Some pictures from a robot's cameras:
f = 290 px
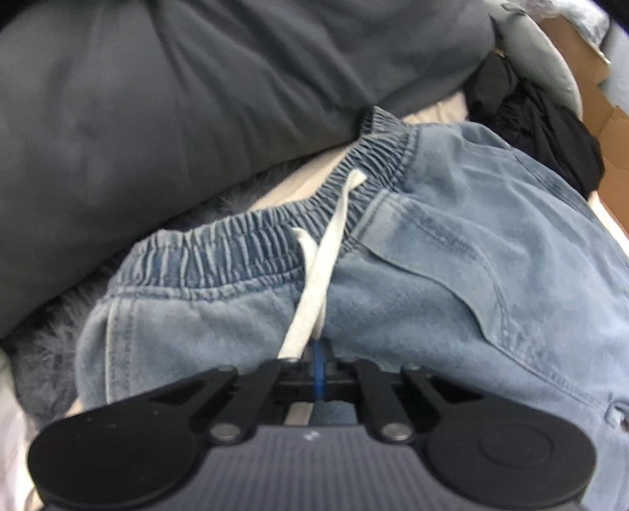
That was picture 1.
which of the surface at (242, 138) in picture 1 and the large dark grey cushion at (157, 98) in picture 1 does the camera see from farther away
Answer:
It's the surface at (242, 138) in picture 1.
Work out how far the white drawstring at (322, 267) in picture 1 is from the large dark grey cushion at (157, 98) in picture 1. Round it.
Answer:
Just about 13 centimetres.
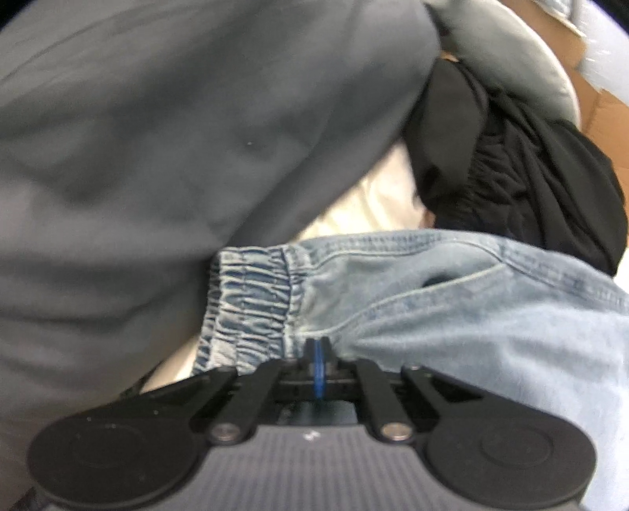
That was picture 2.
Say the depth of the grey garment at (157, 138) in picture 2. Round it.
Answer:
I'd say 10 centimetres.
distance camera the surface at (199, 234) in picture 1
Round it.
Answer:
It's about 13 centimetres away.
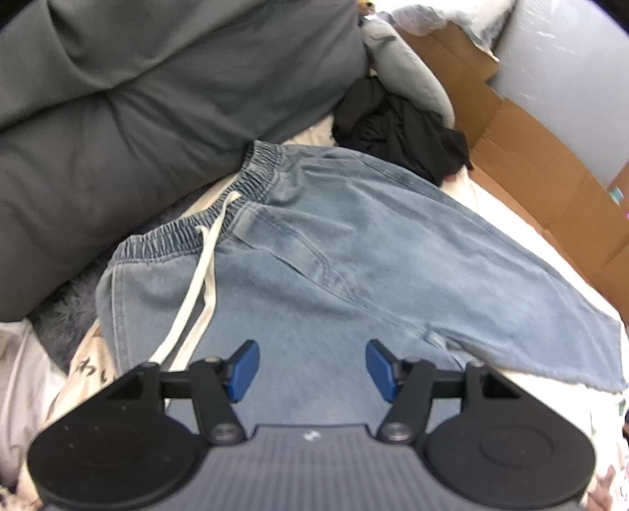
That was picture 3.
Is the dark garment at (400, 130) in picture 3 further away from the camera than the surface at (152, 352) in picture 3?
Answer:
yes
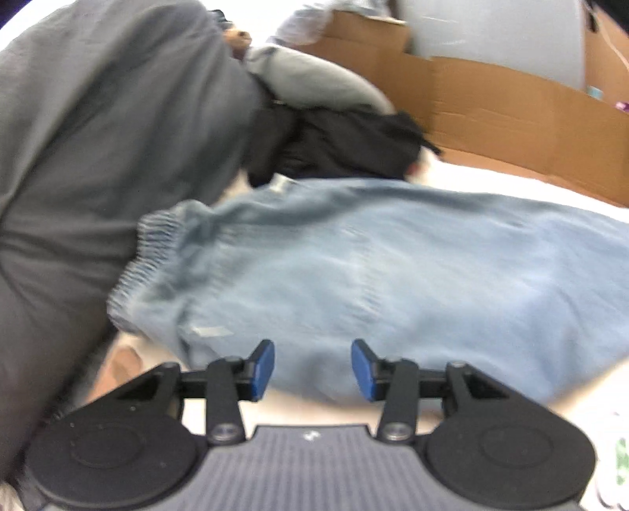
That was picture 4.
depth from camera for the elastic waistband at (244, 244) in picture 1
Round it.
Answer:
It's about 14 centimetres away.
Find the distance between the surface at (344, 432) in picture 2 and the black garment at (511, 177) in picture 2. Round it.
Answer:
Straight line: 21 centimetres.
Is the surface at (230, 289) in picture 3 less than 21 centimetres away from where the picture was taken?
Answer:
no
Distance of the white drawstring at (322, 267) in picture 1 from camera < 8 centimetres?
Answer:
no
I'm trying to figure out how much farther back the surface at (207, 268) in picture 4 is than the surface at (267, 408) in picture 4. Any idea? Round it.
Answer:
The surface at (207, 268) in picture 4 sits 7 centimetres further back.
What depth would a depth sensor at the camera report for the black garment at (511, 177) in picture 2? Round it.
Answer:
Roughly 17 centimetres.
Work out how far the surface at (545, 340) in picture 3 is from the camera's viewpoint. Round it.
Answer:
36 centimetres from the camera.
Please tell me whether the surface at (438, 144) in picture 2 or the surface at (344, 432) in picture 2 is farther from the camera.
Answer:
That would be the surface at (438, 144) in picture 2.
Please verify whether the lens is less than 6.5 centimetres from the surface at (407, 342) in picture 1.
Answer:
no
